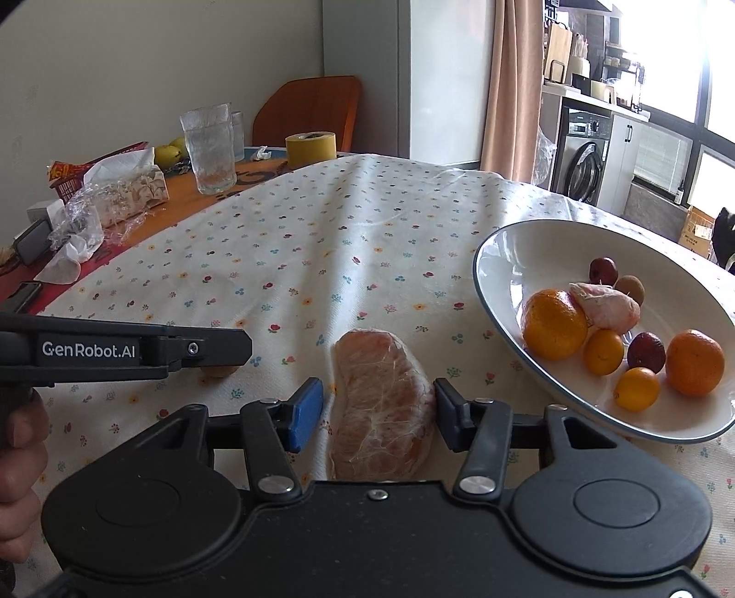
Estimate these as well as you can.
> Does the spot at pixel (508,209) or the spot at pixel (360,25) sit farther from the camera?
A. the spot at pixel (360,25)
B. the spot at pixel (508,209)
A
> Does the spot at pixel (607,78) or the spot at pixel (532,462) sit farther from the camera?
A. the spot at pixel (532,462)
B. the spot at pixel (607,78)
B
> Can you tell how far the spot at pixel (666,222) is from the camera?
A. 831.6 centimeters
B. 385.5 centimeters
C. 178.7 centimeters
C
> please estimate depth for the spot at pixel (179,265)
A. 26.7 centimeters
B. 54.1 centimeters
A
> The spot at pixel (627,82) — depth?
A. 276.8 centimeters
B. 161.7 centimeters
B
